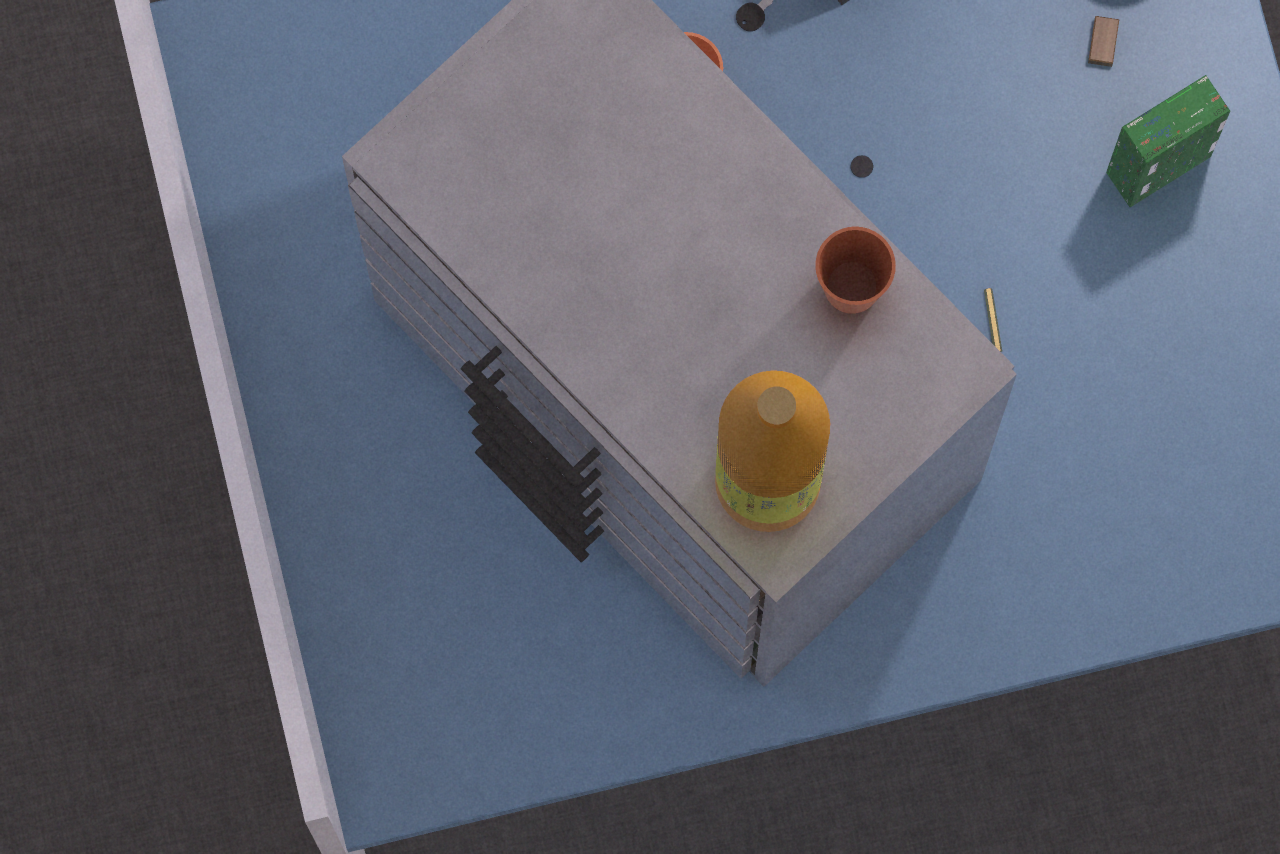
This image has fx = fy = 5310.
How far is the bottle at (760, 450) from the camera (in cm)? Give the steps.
Actual size: about 8.5 cm
Endpoints: (717, 447), (825, 455)
Size in the image = sqrt((825 - 717)^2 + (455 - 447)^2) = 108 px
Distance from the camera = focal length * actual size / size in the image = 5310 * 8.5 / 108 = 417.9 cm
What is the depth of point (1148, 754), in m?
5.486
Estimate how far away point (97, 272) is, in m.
5.587
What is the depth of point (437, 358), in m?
4.857
